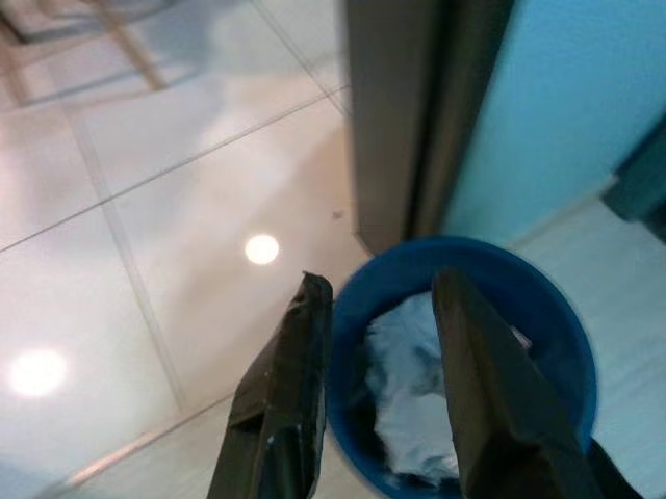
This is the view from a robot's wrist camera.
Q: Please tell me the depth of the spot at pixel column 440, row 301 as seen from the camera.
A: Its depth is about 3.8 in.
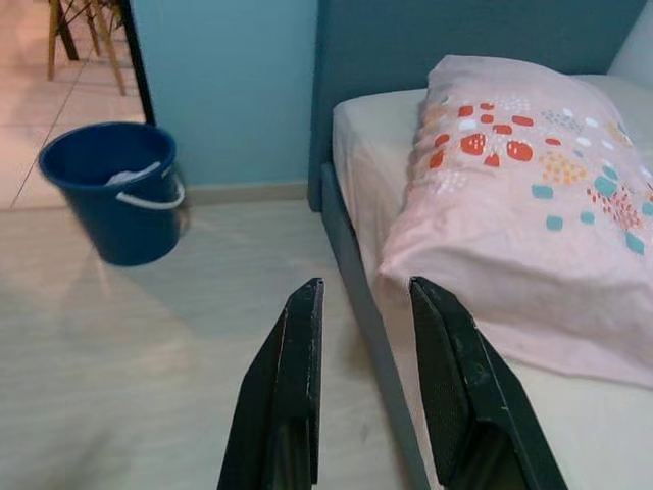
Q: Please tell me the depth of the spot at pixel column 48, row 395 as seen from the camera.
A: Its depth is about 34.0 in.
